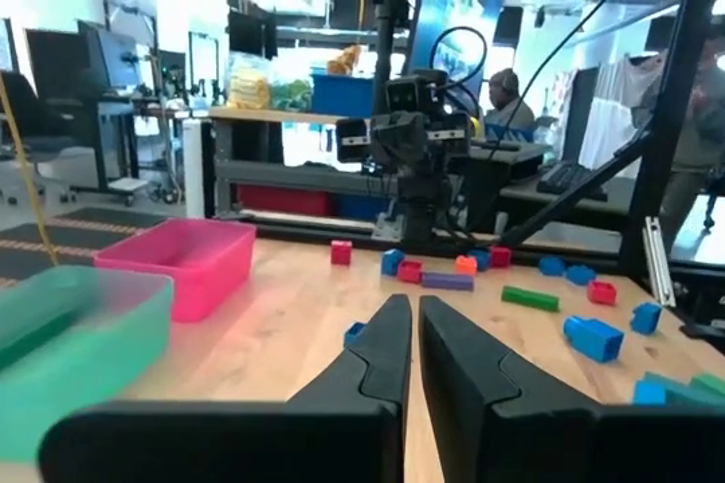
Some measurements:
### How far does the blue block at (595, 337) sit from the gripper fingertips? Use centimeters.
42.8 centimeters

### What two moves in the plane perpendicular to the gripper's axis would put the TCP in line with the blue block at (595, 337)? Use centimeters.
22.6 centimeters right and 19.5 centimeters down

